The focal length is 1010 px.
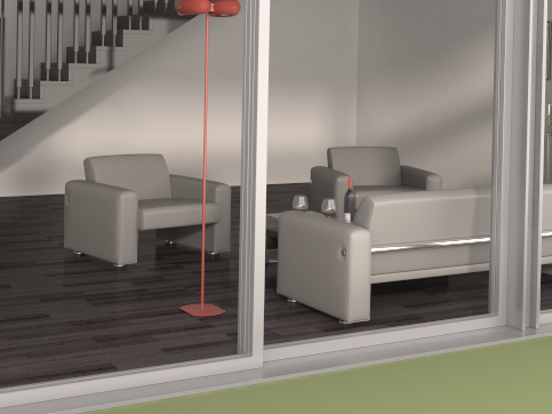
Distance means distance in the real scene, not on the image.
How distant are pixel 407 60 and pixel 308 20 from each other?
1.40 metres

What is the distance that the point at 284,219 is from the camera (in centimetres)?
616

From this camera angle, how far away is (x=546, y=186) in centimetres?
621

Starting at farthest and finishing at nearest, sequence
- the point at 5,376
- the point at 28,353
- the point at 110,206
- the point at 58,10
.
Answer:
1. the point at 58,10
2. the point at 110,206
3. the point at 28,353
4. the point at 5,376

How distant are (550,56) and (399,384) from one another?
591 cm

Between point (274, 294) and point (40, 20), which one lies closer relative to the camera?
point (274, 294)

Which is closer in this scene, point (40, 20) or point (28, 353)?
point (28, 353)

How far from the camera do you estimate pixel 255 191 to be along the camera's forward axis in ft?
15.3

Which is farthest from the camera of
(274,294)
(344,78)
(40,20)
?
(344,78)

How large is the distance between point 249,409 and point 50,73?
7.00 metres

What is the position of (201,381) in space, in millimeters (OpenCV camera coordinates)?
(-322, 759, 4607)

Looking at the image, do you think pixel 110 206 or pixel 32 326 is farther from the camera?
pixel 110 206

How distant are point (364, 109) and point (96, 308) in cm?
721

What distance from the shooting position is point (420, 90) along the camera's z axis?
11.6 metres

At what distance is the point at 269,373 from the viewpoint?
4.73 metres

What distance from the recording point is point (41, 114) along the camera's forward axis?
36.0 feet

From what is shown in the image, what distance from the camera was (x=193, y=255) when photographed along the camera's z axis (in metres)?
7.68

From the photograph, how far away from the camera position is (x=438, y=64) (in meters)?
11.3

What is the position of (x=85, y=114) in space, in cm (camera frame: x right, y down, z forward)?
(-208, -101, 1119)

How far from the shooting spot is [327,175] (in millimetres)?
8555

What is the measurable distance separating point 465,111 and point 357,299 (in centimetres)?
577

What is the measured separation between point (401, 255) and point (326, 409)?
5.59 feet

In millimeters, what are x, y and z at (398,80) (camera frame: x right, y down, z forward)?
(1462, -1505, 11990)
